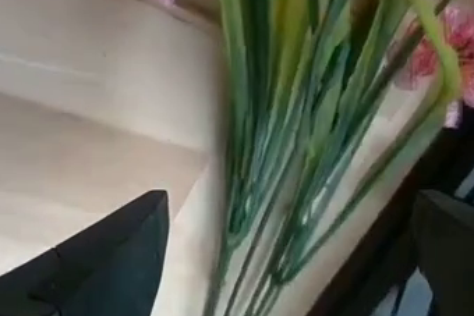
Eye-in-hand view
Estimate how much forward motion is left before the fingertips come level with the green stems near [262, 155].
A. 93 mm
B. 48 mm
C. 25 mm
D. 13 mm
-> C. 25 mm
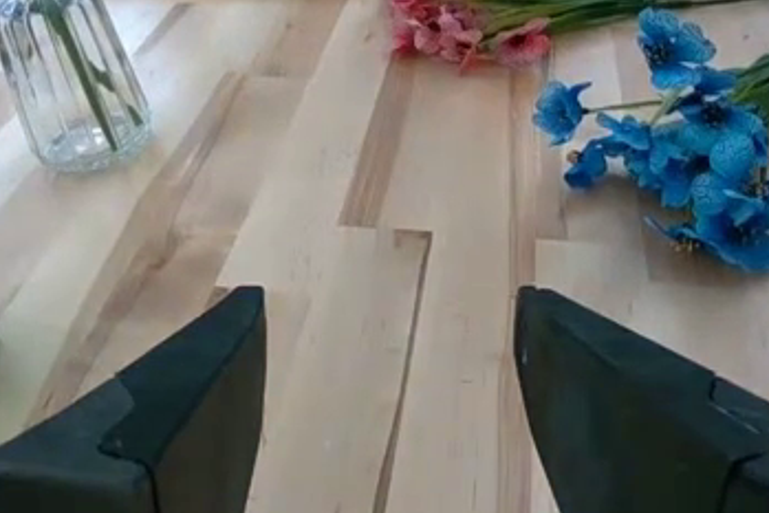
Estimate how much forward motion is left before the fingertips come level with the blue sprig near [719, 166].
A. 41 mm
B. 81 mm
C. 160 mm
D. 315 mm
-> C. 160 mm
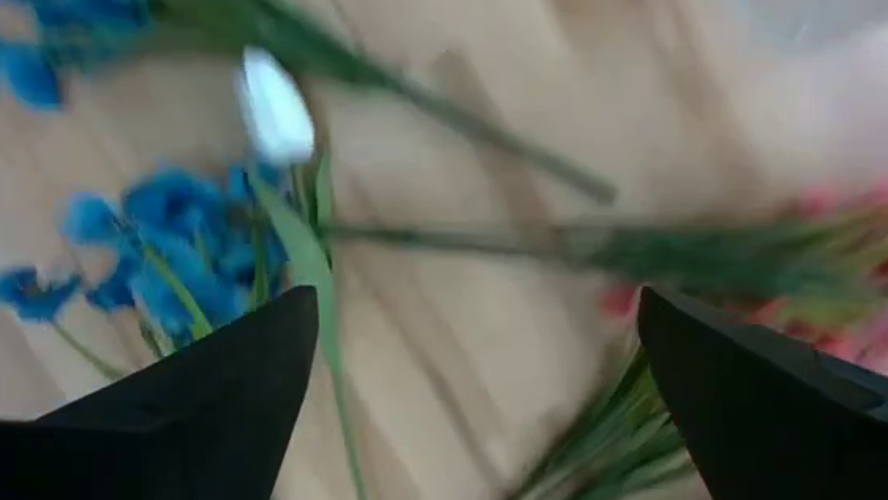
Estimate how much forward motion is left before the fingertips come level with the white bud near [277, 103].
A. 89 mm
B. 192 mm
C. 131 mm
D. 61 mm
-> C. 131 mm
